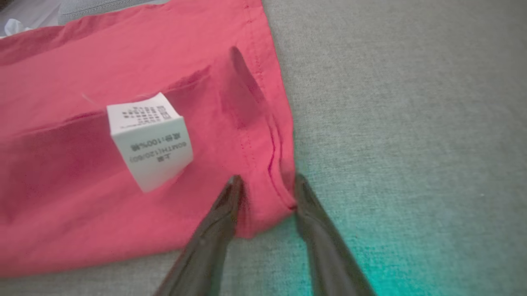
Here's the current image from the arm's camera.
Physically, the small white label at x=150, y=140 is about 4.1 cm in length.
The garment at x=263, y=205 sits 9.5 cm from the camera.
The small white label at x=150, y=140 measures 2.9 cm across.
